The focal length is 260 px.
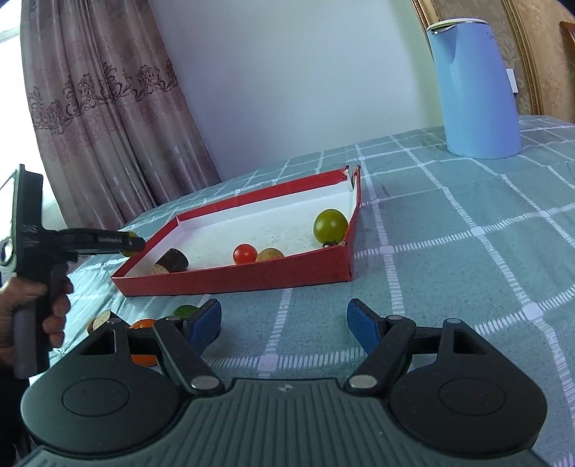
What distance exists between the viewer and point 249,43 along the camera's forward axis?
0.985m

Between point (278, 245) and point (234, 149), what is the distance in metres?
1.184

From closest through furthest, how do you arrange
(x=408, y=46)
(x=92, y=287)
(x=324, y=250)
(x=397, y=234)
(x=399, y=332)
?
(x=399, y=332)
(x=324, y=250)
(x=397, y=234)
(x=92, y=287)
(x=408, y=46)

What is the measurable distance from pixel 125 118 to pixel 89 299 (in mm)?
975

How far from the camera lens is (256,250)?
0.280 meters

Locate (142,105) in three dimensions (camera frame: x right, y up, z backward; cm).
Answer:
(-72.1, 67.8, -110.6)

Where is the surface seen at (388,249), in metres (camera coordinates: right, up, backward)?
(0.092, -0.009, -0.228)

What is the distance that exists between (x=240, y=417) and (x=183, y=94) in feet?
5.195

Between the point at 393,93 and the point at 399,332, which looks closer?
the point at 399,332

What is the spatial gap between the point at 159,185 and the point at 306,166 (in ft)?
2.786

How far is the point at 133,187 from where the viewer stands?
1.011m

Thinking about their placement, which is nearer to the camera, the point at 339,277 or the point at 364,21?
the point at 339,277

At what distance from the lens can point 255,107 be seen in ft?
3.837

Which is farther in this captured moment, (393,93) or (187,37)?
(187,37)

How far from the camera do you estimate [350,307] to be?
5.02 inches

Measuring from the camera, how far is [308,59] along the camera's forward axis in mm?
940

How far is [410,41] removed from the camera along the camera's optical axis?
722 mm

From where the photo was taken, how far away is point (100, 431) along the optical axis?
3.4cm

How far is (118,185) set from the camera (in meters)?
0.950

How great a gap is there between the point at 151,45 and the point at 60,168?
868 mm

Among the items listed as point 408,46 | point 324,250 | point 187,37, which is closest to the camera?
point 324,250

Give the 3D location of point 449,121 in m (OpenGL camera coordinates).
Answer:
(0.281, 0.201, -0.363)

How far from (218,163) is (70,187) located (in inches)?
32.67
